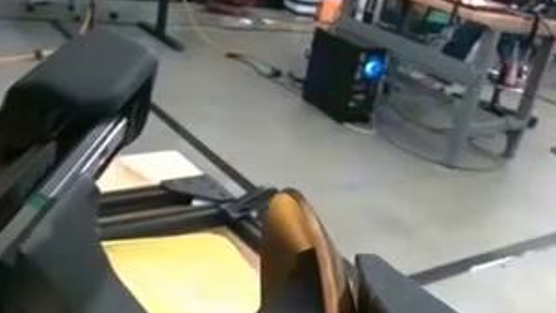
Q: Given the point at column 501, row 267 and the point at column 464, row 189, return the one farther from the camera.
A: the point at column 464, row 189
Q: Okay, the point at column 234, row 115 versus the point at column 280, row 71: which one's closer to the camera?
A: the point at column 234, row 115
Q: How far does the camera sit from the point at column 362, row 91, in feet? Roughly is fine.
A: 12 feet
